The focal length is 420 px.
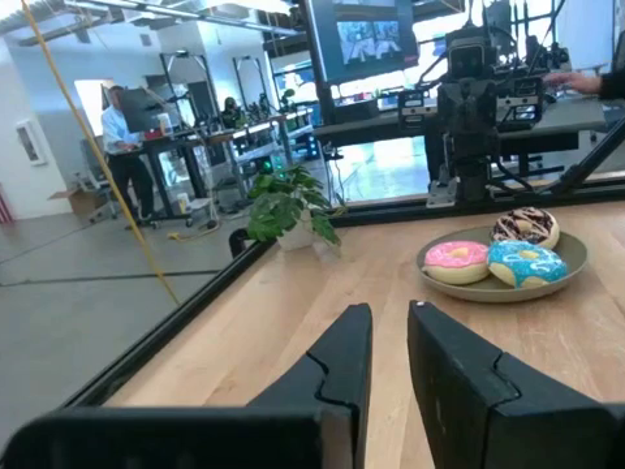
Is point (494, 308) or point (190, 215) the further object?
point (190, 215)

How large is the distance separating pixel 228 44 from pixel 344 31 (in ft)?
13.234

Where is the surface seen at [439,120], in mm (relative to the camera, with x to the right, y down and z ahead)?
(170, -152, 552)

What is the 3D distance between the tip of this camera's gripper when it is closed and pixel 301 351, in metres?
0.345

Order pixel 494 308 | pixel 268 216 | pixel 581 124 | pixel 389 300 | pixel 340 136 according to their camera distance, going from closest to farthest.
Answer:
pixel 494 308
pixel 389 300
pixel 268 216
pixel 581 124
pixel 340 136

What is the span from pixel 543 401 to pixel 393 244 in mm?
620

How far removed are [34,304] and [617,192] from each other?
3.477 metres

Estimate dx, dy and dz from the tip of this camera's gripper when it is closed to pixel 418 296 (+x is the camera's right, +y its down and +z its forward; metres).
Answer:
(0.107, 0.053, 0.382)

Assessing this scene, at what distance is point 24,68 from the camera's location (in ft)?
15.946

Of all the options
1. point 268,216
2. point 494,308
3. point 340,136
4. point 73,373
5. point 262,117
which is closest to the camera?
point 494,308

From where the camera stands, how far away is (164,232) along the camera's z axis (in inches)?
166.02

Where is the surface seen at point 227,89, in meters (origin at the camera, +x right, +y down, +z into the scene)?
(-0.977, -1.682, 4.986)

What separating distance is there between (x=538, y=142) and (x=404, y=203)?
0.504m

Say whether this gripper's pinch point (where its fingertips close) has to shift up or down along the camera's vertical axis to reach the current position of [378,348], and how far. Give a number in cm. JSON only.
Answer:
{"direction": "down", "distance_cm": 9.1}

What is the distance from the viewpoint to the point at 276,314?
52.7cm

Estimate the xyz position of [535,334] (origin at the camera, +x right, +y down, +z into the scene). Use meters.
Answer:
(0.205, 0.092, 0.369)

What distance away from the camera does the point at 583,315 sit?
37.7 cm

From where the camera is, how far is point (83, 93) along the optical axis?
15.449 feet

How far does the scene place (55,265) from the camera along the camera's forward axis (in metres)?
3.880

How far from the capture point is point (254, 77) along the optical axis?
4.810 m

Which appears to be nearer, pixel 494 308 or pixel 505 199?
pixel 494 308

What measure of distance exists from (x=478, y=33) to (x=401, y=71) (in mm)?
1022

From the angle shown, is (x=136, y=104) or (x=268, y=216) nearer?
(x=268, y=216)

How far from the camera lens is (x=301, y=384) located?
0.065m

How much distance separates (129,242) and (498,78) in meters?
4.053

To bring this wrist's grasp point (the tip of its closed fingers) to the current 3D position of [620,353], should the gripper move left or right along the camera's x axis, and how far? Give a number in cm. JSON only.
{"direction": "right", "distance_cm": 23.2}

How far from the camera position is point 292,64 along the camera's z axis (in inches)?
185.58
